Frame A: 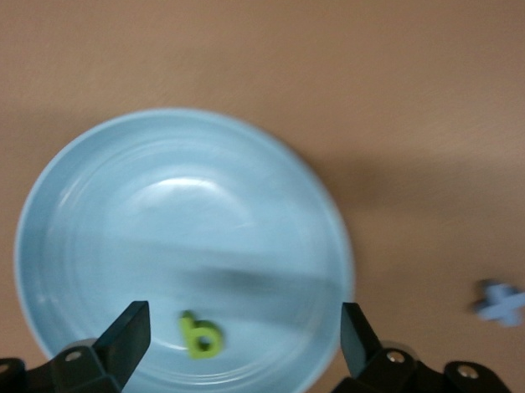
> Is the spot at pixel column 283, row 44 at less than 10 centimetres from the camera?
Nope
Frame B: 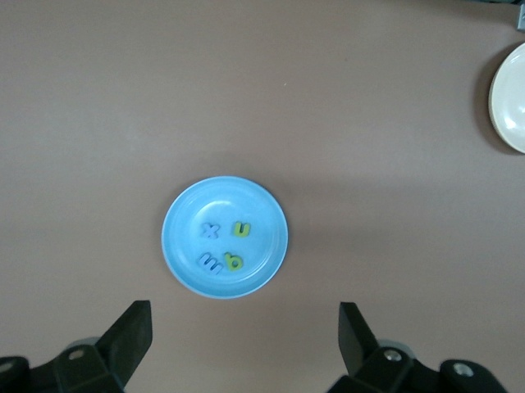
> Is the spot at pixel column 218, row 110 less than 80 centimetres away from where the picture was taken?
Yep
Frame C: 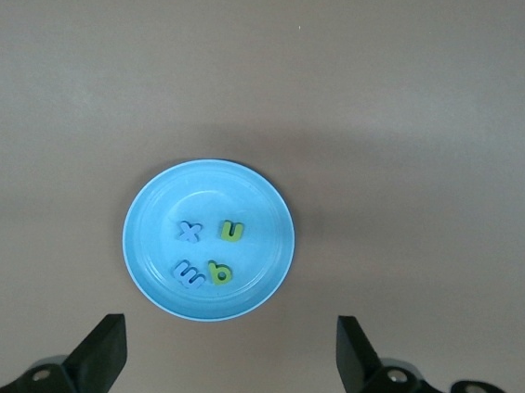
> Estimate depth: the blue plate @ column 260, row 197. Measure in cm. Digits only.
43.3
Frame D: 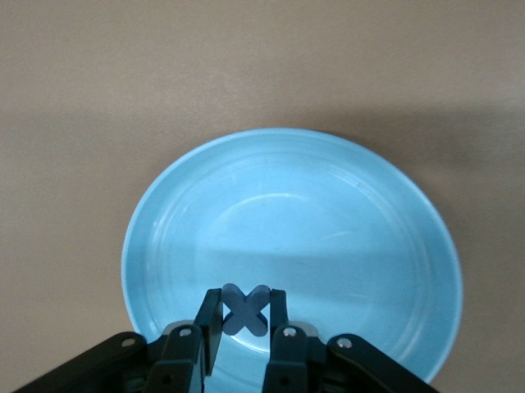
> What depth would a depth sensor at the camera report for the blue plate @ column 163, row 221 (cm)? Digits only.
20.1
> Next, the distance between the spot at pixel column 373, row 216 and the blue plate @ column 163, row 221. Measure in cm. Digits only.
12.9
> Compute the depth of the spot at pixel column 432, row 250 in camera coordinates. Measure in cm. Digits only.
17.2
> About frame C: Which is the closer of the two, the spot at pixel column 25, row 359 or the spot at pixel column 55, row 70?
spot at pixel column 55, row 70
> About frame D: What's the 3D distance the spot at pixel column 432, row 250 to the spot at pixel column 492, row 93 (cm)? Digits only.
9.0
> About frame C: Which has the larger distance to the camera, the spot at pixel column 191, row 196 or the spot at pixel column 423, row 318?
spot at pixel column 423, row 318
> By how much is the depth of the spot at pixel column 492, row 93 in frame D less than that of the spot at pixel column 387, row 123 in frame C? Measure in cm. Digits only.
27.5
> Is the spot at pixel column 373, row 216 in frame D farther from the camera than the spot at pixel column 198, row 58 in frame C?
Nope
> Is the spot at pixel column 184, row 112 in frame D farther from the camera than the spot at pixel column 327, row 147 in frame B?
Nope
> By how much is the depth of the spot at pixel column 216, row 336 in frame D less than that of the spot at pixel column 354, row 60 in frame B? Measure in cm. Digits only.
38.2
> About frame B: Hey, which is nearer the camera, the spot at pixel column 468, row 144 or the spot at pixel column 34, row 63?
spot at pixel column 34, row 63
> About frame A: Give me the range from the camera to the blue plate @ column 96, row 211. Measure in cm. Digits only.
20.6
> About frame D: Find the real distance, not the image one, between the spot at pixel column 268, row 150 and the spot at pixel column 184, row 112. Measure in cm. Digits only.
6.0
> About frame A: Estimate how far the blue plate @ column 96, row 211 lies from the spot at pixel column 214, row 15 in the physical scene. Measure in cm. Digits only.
14.1
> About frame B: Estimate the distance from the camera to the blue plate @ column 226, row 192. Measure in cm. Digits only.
51.8
